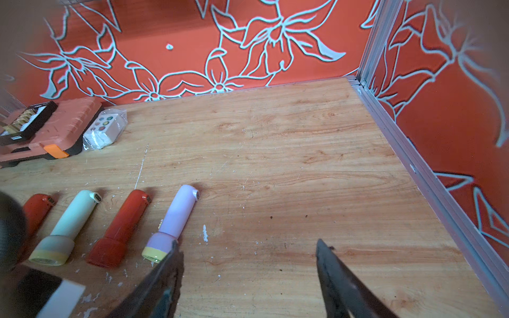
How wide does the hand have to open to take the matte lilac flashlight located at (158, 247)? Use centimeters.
3.5 cm
